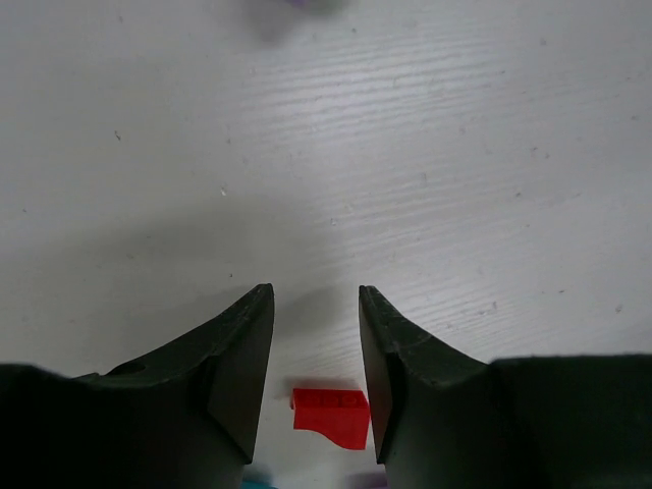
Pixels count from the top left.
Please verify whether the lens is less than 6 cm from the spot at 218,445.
No

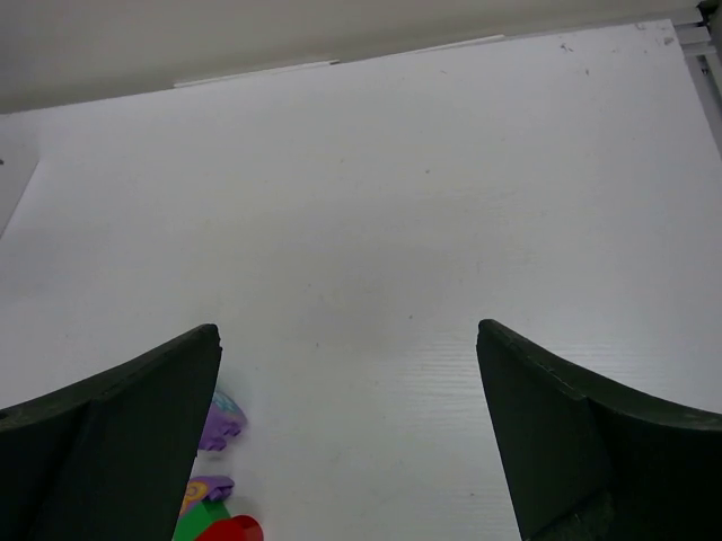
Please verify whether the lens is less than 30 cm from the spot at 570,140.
No

